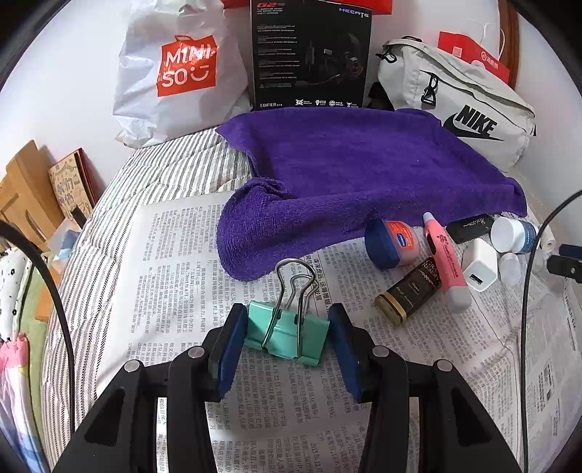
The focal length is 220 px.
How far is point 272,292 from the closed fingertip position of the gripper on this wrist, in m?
0.014

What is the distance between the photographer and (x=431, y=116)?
0.277 metres

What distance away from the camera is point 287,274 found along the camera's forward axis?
0.143m

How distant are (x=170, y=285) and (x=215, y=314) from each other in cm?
4.1

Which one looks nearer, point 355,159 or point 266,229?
point 266,229

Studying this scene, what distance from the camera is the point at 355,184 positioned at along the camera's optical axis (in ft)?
0.643

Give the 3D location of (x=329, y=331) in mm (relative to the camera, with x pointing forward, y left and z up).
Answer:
(109, -22, -41)

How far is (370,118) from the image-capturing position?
0.277 m

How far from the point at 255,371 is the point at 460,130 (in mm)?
475

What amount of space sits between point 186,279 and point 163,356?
0.054 metres

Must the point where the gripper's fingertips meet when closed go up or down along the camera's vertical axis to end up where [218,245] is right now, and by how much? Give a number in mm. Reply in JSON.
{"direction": "up", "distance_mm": 39}

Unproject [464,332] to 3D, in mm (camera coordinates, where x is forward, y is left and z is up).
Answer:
(107, -118, -53)

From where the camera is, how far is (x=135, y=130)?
261 mm

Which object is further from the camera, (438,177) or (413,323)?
(438,177)

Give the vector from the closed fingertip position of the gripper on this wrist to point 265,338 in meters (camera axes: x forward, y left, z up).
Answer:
(-0.024, 0.011, -0.009)

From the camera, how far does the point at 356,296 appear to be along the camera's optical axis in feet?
0.432

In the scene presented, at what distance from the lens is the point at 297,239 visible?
13.9 centimetres

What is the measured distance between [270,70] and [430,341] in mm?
423

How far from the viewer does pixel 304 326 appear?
10.6cm

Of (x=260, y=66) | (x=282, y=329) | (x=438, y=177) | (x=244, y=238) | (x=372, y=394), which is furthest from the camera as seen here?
(x=260, y=66)

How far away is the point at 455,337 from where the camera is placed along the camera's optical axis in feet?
0.347

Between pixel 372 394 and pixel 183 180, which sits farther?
pixel 183 180

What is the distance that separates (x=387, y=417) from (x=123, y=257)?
7.86 inches

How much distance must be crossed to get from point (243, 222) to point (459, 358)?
0.157 m

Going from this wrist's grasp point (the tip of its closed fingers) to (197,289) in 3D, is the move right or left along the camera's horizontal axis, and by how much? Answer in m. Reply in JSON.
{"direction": "left", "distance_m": 0.057}

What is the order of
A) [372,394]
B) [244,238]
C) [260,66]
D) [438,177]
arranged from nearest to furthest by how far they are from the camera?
[372,394]
[244,238]
[438,177]
[260,66]

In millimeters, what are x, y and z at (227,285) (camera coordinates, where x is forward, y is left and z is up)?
(137, 38, -21)
